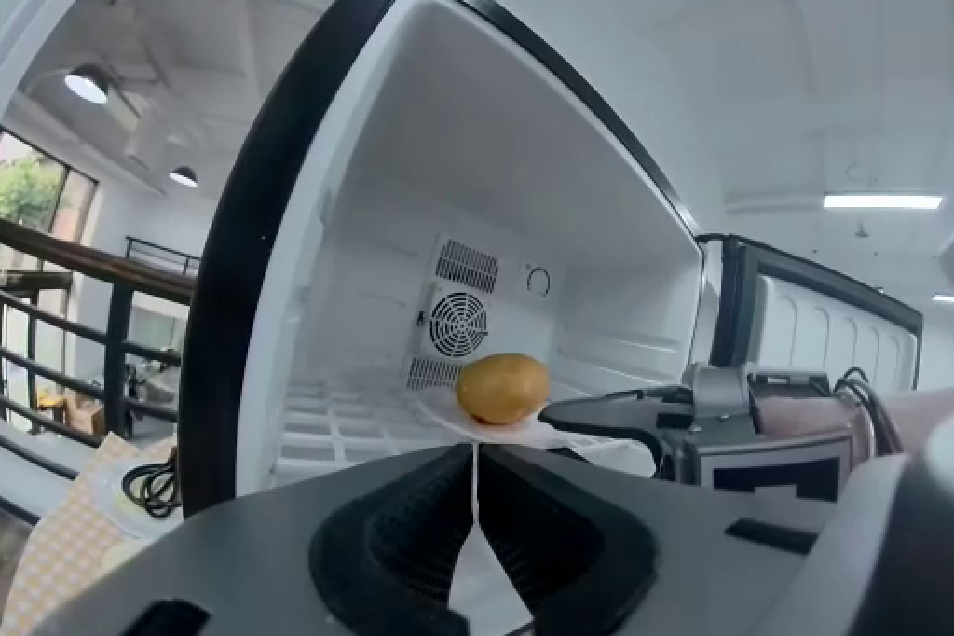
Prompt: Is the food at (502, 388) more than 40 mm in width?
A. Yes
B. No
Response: A. Yes

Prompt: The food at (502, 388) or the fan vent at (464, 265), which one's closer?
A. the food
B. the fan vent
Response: A. the food

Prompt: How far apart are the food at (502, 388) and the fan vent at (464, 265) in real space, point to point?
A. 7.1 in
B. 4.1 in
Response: A. 7.1 in

